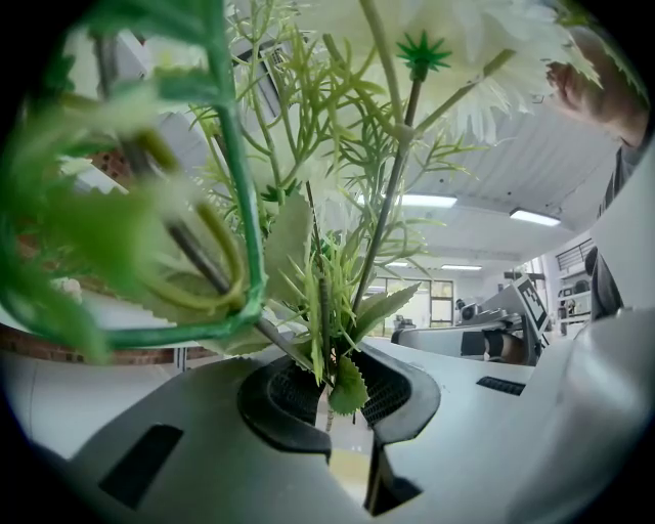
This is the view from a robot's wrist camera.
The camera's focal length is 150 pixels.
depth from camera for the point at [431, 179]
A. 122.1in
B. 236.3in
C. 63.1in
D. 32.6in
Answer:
C.
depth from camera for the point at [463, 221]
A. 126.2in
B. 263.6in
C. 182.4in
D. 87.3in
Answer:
D.
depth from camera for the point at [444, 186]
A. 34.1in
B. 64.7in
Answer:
B.
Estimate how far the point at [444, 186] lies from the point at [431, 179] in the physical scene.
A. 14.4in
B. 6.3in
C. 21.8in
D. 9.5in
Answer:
D.
